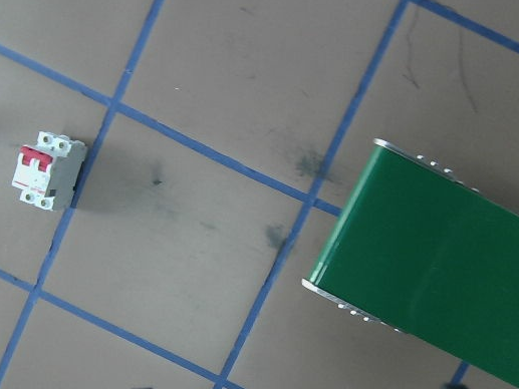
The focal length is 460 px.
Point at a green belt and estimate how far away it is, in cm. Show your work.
Location: (455, 269)
Opposite edges: (439, 348), (509, 212)
Apparent span = √((509 - 439)² + (348 - 212)²) = 153 px
Physical span ≈ 14.9 cm
Distance from the camera = focal length × physical span / apparent span = 460 × 14.9 / 153 = 44.8 cm
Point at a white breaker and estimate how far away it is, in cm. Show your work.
Location: (45, 171)
Opposite edges: (35, 207), (58, 134)
Apparent span = √((58 - 35)² + (207 - 134)²) = 77 px
Physical span ≈ 8.1 cm
Distance from the camera = focal length × physical span / apparent span = 460 × 8.1 / 77 = 48.4 cm
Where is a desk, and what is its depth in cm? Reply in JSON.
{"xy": [193, 240], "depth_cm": 53.5}
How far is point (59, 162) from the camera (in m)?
0.480
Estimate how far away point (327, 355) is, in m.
0.541
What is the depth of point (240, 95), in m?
0.516
